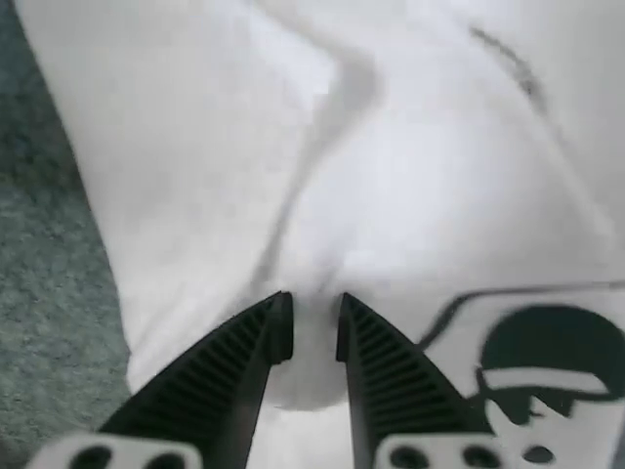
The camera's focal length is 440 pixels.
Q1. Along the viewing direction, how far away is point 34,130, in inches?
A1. around 4.3 in

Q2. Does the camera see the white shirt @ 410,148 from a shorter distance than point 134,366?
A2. yes

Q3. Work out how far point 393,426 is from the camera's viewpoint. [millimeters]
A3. around 83 mm

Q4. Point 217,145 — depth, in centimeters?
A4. around 11.1 cm

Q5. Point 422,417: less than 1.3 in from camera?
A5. no

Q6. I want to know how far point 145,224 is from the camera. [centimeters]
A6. around 12.5 cm

